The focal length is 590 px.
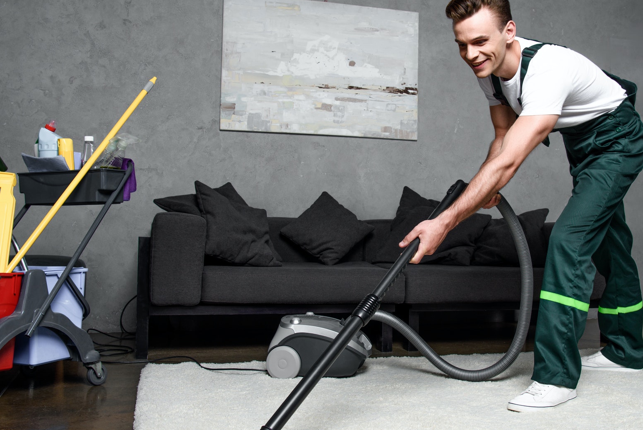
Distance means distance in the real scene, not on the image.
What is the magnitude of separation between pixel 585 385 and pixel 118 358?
1.79 meters

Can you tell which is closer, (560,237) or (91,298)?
(560,237)

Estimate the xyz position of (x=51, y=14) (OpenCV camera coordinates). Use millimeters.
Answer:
(-1489, -1100, 3324)

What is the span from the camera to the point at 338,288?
261cm

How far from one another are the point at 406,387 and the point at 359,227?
1437mm

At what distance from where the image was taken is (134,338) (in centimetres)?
308

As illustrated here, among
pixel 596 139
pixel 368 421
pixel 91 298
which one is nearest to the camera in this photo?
pixel 368 421

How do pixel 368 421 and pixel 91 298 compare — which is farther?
pixel 91 298

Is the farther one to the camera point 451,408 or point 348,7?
point 348,7

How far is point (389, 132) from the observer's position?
370cm

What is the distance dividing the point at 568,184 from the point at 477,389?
2.64 m

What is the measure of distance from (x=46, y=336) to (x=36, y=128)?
1.79 metres

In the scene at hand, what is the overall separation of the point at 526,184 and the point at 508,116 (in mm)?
2051

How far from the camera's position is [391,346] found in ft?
8.69

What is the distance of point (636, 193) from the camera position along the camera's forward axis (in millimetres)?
4107

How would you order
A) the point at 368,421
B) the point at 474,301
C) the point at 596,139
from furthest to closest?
the point at 474,301 → the point at 596,139 → the point at 368,421

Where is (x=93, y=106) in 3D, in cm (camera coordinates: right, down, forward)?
(-127, -60, 334)

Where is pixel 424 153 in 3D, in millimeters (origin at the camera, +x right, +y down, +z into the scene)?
(658, -391, 3776)

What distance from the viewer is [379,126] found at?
12.1 feet

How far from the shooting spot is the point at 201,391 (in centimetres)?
178

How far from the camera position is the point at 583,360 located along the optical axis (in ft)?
7.23

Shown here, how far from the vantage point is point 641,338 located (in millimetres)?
2085

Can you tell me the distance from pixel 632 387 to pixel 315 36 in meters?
2.62
